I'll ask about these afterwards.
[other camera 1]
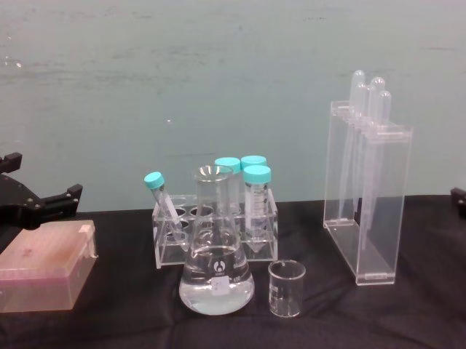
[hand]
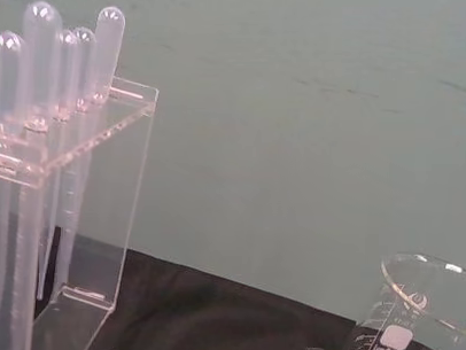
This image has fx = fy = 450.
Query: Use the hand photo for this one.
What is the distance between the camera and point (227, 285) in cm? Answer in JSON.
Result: {"estimate_cm": 43.4}
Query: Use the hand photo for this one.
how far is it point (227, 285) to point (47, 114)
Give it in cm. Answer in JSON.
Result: {"estimate_cm": 28.6}
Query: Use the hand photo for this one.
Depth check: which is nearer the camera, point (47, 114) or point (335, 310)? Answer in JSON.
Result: {"estimate": "point (47, 114)"}
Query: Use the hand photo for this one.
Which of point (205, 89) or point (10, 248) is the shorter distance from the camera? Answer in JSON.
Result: {"estimate": "point (10, 248)"}
